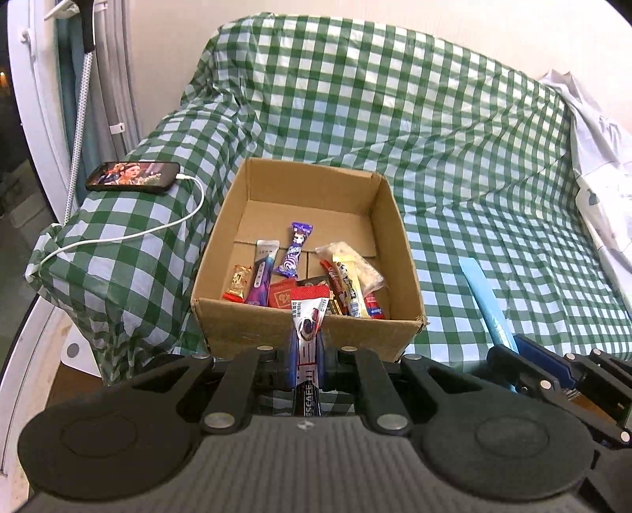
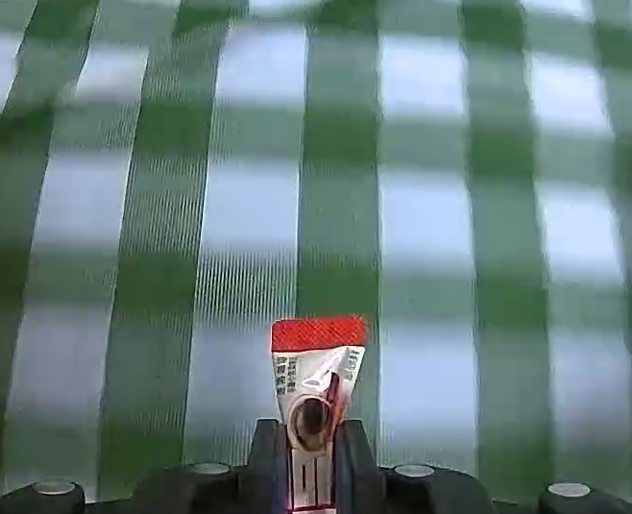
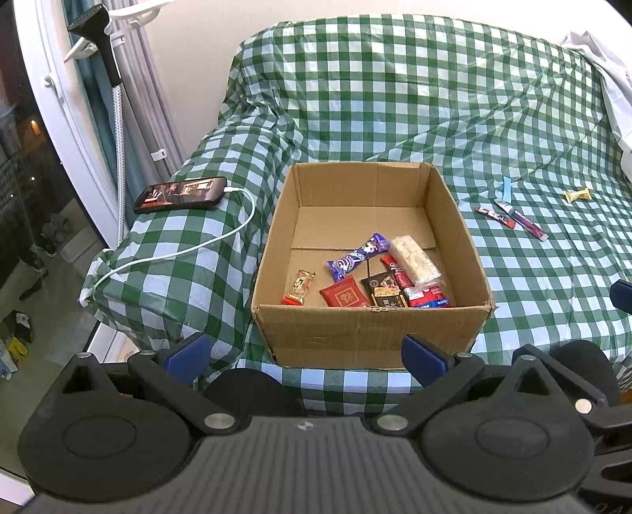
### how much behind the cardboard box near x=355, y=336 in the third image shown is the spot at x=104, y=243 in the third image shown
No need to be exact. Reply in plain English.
The extra depth of the spot at x=104, y=243 in the third image shown over the cardboard box near x=355, y=336 in the third image shown is 26 inches.

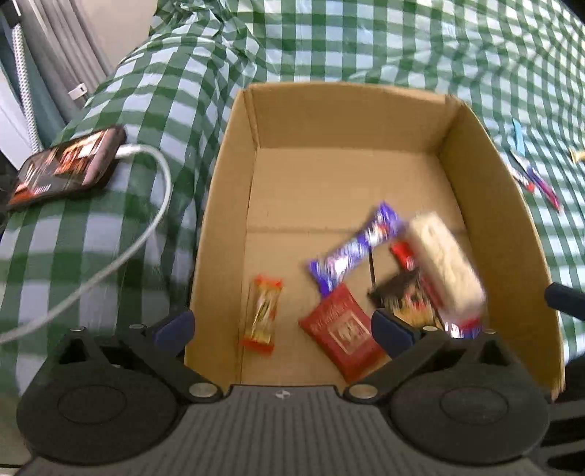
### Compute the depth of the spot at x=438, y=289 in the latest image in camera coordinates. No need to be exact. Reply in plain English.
The spot at x=438, y=289 in the latest image appears at a camera distance of 9 inches.

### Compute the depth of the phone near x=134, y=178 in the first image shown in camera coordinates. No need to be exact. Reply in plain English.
From where the picture was taken, the phone near x=134, y=178 in the first image shown is about 15 inches away.

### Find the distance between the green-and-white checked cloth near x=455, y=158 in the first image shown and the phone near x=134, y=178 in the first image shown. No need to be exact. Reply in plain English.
Between the green-and-white checked cloth near x=455, y=158 in the first image shown and the phone near x=134, y=178 in the first image shown, the distance is 30 inches.

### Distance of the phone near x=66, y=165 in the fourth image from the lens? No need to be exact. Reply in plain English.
The phone near x=66, y=165 in the fourth image lies at roughly 7 inches from the camera.

